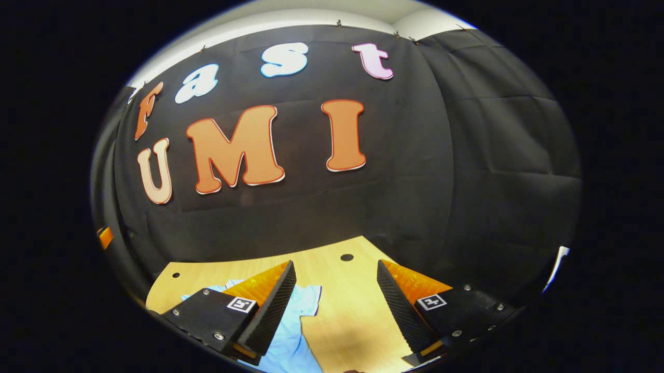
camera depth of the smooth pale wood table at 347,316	27.6 centimeters
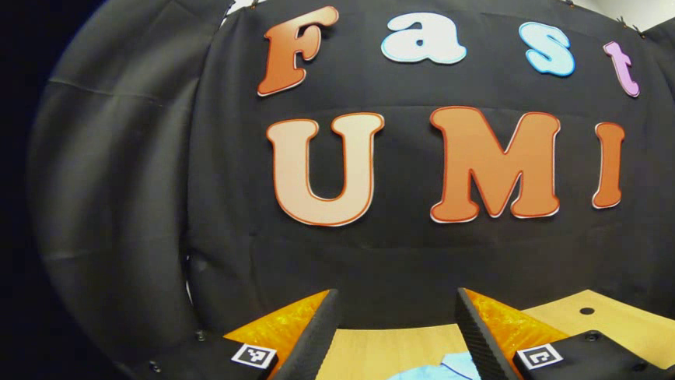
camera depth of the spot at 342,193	64.4 centimeters
